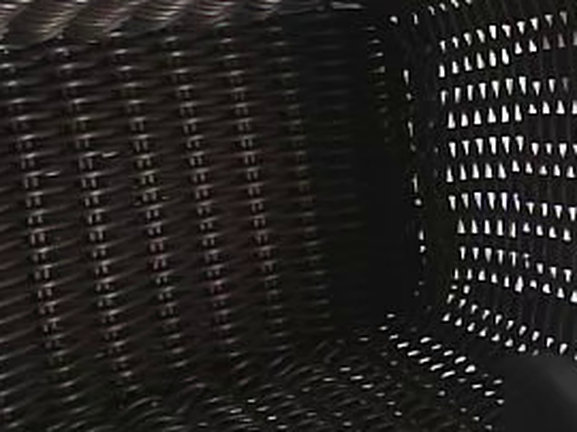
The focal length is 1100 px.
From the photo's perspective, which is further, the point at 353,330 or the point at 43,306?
the point at 353,330

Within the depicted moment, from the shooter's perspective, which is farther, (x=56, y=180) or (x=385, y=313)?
(x=385, y=313)

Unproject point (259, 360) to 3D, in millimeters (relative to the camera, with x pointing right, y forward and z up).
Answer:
(-10, 371, -48)

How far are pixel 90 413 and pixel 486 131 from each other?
0.159 metres

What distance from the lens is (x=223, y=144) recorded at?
35.9 centimetres

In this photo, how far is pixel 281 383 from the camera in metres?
0.365

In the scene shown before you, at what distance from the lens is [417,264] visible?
40.4 centimetres

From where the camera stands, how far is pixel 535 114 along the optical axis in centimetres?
35.5

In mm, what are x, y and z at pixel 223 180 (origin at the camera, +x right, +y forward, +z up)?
(-21, 360, 12)

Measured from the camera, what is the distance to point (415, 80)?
39.2 centimetres

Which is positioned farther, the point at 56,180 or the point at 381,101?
the point at 381,101

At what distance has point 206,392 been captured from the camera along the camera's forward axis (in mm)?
356

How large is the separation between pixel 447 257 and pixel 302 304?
5.6 centimetres

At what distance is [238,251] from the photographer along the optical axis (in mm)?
365

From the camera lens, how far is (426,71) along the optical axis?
15.22 inches

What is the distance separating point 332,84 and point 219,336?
95 millimetres

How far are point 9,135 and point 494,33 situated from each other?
16.0 centimetres

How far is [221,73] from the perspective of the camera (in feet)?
1.170

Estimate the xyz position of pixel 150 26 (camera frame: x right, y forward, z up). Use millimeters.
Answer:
(-43, 338, 59)

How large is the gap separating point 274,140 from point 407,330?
0.084 meters

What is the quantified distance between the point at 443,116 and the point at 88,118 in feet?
0.415
